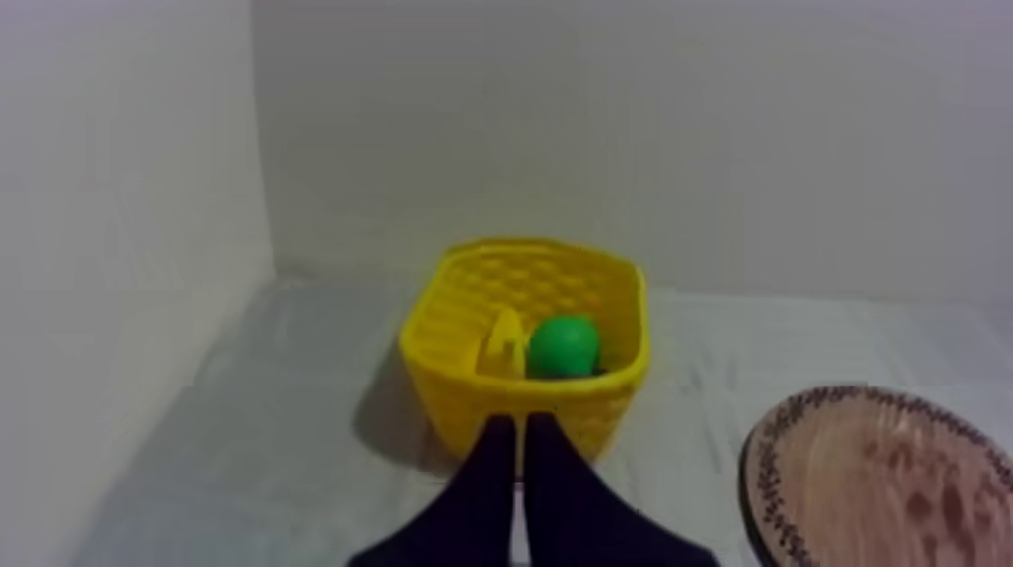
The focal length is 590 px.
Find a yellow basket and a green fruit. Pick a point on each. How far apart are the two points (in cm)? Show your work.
Yellow basket: pixel (451, 324), depth ~ 56.3 cm
Green fruit: pixel (563, 347), depth ~ 53.0 cm
Difference across the image ~ 10.6 cm
Depth difference = 56.3 - 53.0 = 3.3 cm
Straight-line distance = sqrt(difference across the image**2 + depth difference**2) = sqrt(10.6**2 + 3.3**2) = 11.1 cm
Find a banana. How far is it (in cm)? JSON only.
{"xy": [502, 346], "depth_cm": 56.3}
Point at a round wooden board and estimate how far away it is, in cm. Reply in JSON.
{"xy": [890, 481], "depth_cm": 43.4}
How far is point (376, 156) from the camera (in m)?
0.707
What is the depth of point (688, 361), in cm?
61.0
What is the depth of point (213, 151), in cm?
58.7
